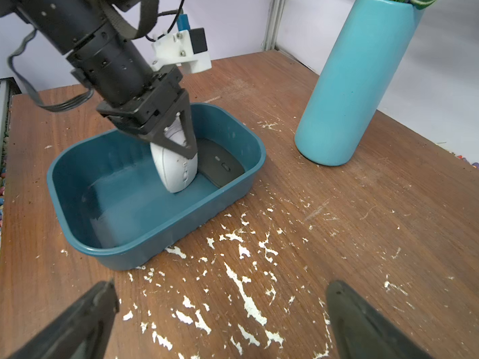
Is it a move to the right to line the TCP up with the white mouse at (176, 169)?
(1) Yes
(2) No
2
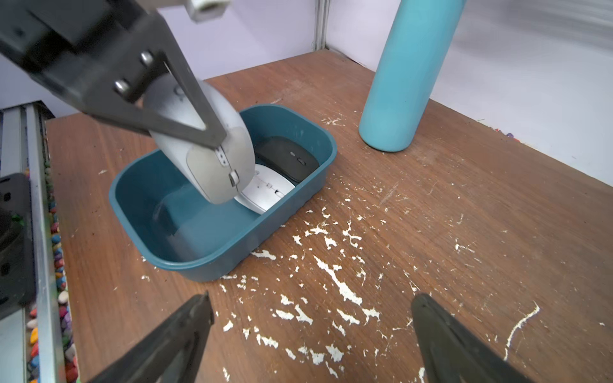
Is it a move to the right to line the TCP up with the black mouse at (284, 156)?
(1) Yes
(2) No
2
